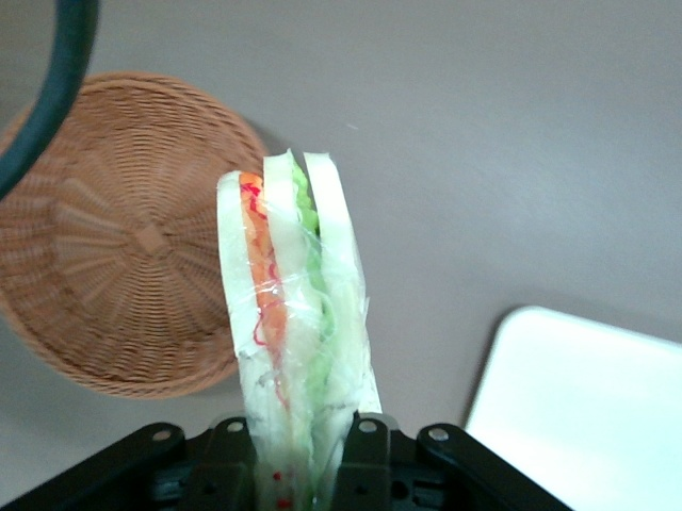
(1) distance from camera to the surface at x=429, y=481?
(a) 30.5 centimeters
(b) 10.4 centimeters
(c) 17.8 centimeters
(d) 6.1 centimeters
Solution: b
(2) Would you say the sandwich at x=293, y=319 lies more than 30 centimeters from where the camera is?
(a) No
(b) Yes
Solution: a
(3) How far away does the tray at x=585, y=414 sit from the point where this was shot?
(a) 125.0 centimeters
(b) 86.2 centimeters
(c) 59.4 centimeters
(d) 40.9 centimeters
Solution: d
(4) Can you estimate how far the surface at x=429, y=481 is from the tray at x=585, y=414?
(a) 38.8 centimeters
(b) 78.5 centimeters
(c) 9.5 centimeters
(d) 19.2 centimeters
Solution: a
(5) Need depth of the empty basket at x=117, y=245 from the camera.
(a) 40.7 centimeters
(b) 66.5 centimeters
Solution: a
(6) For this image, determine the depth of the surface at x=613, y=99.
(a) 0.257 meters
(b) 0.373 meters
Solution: b
